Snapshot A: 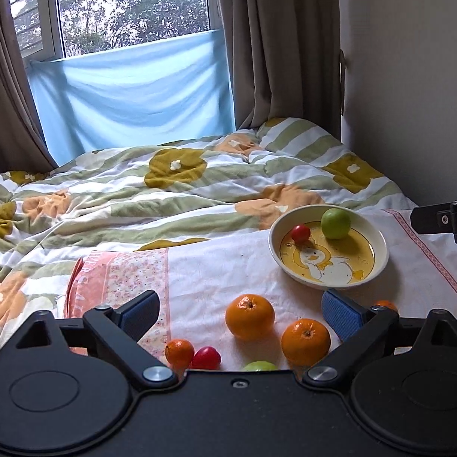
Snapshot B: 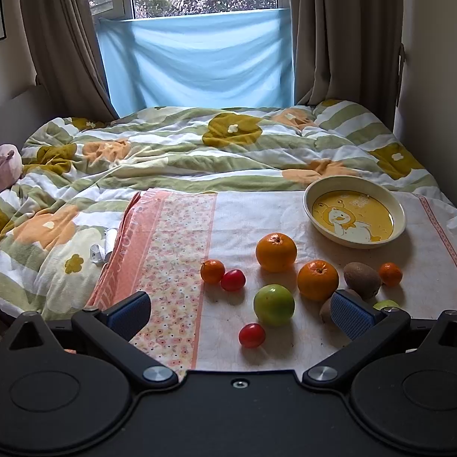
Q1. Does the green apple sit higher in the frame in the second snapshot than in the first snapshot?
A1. no

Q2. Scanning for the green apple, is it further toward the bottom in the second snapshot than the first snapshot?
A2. yes

